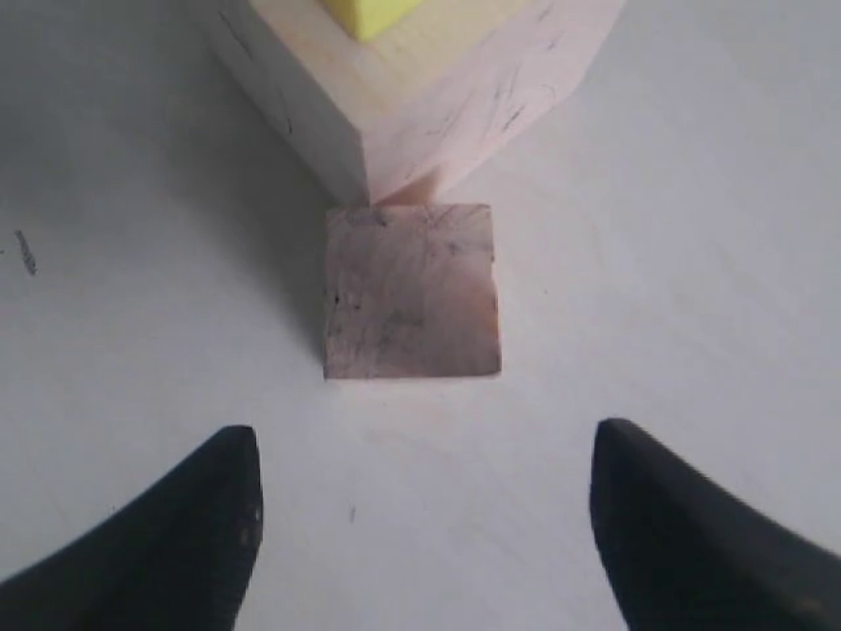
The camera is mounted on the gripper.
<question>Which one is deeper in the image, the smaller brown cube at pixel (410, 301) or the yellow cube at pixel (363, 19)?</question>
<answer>The smaller brown cube is the more distant one.</answer>
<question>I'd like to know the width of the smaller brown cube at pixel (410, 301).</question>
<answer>Maybe 3.7cm.</answer>
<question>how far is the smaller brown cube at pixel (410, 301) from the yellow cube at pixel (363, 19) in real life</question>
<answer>5.9cm</answer>
